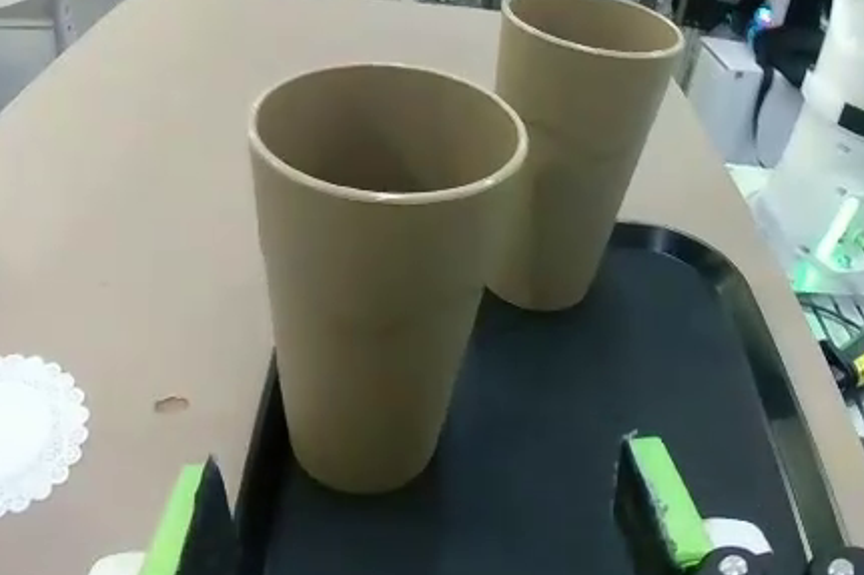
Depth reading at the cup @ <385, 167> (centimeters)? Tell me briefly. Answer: About 26.8 cm.
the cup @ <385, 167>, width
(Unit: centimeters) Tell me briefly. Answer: The cup @ <385, 167>: about 7.0 cm.
